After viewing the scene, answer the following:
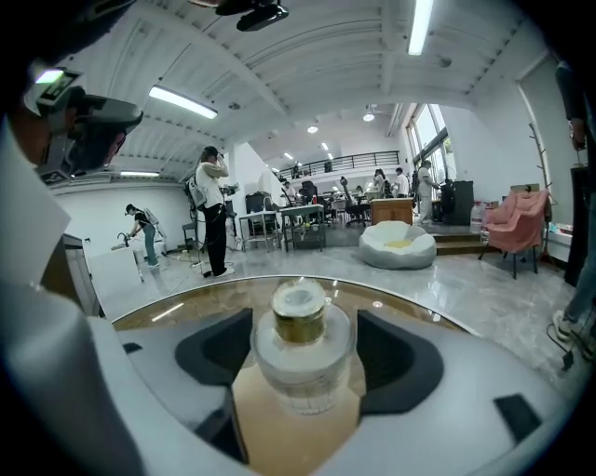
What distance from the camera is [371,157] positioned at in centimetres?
490.6

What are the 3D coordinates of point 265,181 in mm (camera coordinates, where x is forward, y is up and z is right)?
(4215, 1858, -1108)

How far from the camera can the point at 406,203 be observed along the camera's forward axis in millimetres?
1687

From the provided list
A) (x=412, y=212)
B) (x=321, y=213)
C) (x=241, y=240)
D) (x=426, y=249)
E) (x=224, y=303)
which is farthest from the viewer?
(x=241, y=240)

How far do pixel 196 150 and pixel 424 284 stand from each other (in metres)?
5.31

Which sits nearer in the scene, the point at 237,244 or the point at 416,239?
the point at 416,239

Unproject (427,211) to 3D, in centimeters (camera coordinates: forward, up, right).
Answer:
(254.6, 65.8, 289.2)

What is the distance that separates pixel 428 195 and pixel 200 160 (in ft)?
13.76

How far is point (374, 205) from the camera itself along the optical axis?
6.203ft

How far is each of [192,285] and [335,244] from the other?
236.7cm

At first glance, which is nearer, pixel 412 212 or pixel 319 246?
pixel 412 212

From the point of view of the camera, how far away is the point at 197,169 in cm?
134.8

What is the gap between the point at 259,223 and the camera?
3304 mm

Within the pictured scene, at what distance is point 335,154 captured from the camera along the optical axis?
16.293 ft

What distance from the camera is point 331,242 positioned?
265.2 cm

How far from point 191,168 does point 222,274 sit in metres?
4.21

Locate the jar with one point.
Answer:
[303, 358]

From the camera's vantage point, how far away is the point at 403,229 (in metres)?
1.66
